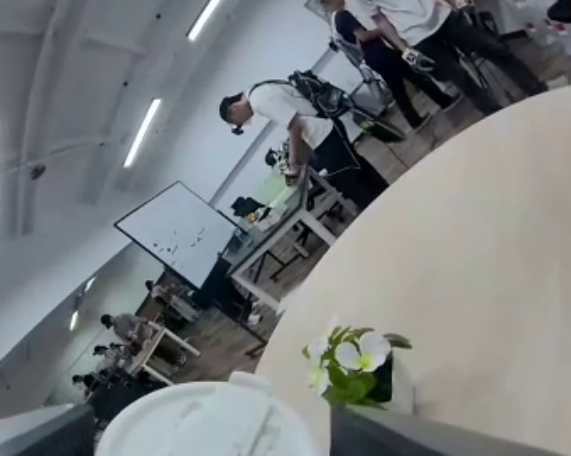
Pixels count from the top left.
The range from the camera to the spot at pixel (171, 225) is 7 ft.
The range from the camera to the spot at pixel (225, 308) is 7 ft.
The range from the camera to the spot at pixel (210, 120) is 14 ft.
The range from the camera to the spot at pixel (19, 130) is 6 ft.
